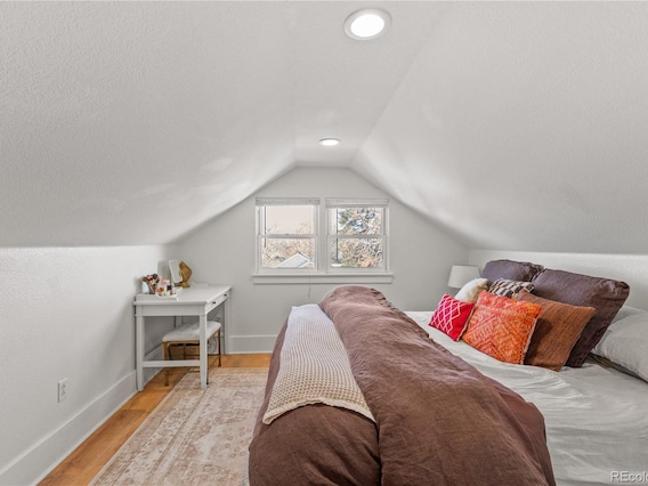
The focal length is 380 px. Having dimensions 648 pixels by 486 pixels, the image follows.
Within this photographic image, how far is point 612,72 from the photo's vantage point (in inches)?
49.0

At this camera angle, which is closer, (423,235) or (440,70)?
(440,70)

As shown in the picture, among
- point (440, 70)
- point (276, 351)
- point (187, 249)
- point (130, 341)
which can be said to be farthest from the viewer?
point (187, 249)

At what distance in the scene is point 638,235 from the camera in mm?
1990

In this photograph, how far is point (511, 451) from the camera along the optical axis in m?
1.11

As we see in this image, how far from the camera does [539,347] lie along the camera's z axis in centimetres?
189

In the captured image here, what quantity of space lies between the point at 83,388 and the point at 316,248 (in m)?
2.59

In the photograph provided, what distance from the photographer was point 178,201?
2671 mm

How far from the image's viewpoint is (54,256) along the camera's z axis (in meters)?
2.10

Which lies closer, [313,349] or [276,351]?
[313,349]

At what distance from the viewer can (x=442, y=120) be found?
6.81 feet

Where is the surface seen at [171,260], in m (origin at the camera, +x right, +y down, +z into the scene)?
(-1.52, 0.18, 3.77)

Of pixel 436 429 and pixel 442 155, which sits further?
pixel 442 155

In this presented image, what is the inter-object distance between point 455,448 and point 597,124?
1.31 m

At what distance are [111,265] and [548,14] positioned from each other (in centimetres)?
288

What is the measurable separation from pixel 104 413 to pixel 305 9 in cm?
278

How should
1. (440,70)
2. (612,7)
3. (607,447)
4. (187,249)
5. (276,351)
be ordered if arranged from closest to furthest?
(612,7), (607,447), (440,70), (276,351), (187,249)

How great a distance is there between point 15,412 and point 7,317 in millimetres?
467

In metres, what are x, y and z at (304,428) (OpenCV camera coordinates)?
(-0.06, 0.57, 1.16)

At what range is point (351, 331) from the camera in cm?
185

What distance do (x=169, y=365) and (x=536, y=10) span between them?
10.6ft

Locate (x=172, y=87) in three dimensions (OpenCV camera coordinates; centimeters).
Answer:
(-58, -59, 144)

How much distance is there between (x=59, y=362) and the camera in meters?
2.15
